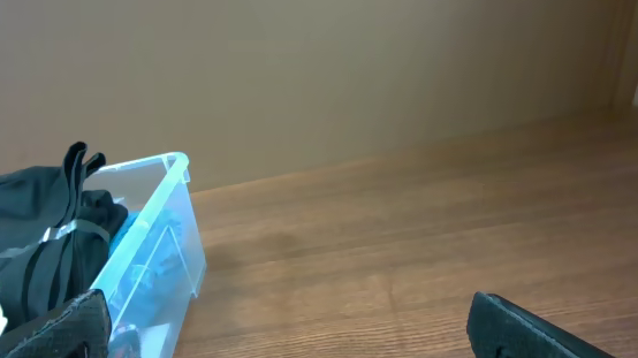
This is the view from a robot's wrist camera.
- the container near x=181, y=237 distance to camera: 37.3 centimeters.
